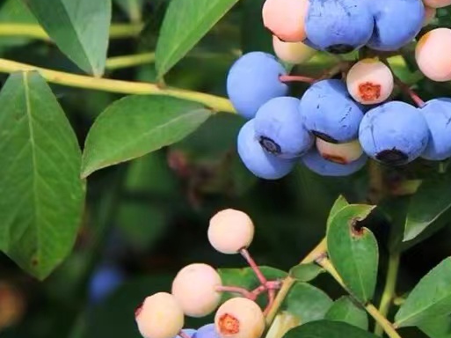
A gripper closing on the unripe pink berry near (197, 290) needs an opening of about 1 cm.
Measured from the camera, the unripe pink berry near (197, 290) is 40 cm away.
